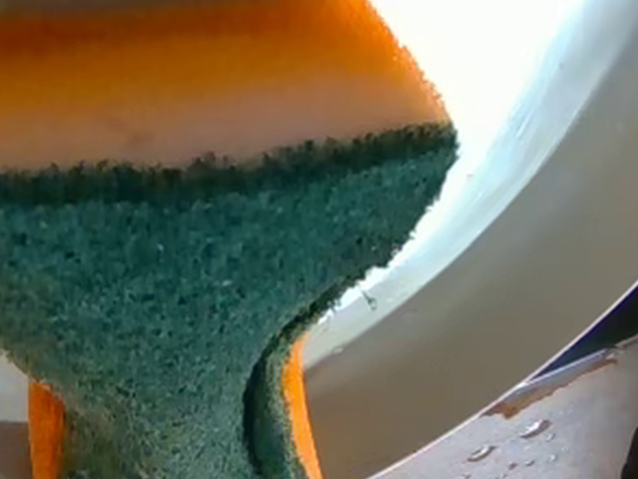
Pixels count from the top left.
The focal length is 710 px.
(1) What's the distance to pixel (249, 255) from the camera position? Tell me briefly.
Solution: 6.8 centimetres.
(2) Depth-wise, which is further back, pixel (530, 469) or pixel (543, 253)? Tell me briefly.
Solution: Pixel (530, 469), I'd say.
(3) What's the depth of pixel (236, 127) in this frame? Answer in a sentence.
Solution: I'd say 6.4 centimetres.
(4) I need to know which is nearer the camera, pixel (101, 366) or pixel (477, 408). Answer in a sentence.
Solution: Pixel (101, 366) is nearer.
